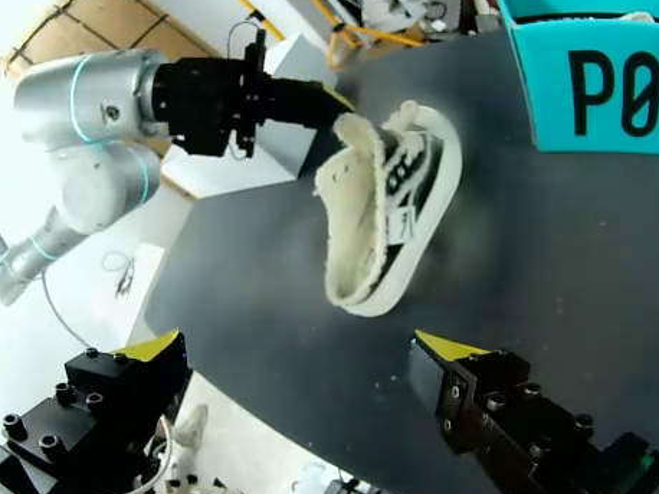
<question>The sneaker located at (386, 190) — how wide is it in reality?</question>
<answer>13.5 cm</answer>
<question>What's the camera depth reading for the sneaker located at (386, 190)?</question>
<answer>26.5 cm</answer>
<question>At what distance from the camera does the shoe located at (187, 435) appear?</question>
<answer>135.1 cm</answer>
